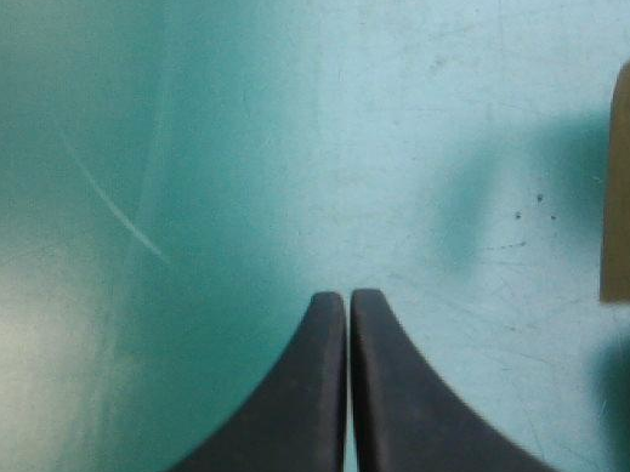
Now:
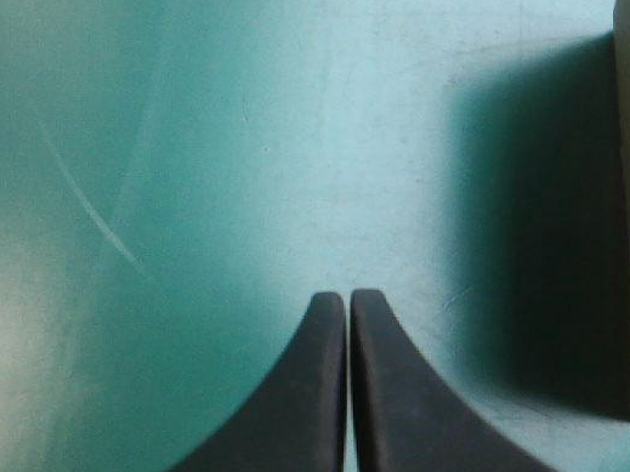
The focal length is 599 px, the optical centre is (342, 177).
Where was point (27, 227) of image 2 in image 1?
[61, 231]
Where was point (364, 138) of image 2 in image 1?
[359, 123]
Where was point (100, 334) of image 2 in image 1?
[135, 321]
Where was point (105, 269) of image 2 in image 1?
[134, 263]
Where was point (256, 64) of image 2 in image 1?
[253, 64]
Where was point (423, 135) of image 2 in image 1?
[414, 115]
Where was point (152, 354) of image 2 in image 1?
[183, 335]
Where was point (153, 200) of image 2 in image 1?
[171, 197]
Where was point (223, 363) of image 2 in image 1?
[248, 338]
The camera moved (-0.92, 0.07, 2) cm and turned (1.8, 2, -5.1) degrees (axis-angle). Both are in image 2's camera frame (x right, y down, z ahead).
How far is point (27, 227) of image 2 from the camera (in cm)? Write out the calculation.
In image 1: (61, 231)
Lens distortion: small
Without the rotation = (61, 231) rotated by (-1.8, -2, 5.1) degrees = (30, 224)
Shift in x = 30 - 27 = 3 px, too small to triangulate
Estimated depth ~ 22.5 cm
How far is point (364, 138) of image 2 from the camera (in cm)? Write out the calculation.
In image 1: (359, 123)
Lens distortion: small
Without the rotation = (359, 123) rotated by (-1.8, -2, 5.1) degrees = (342, 143)
Shift in x = 342 - 364 = -22 px
Pixels from centre = 342 - 342 = 0 px
Depth = (focal length * move right - pixels from centre * move ahead) / shift = (599 * (-0.92) - 0 * 2) / (-22) = (-551.08 - 0) / (-22) = -551.08 / (-22) = 25.0 cm
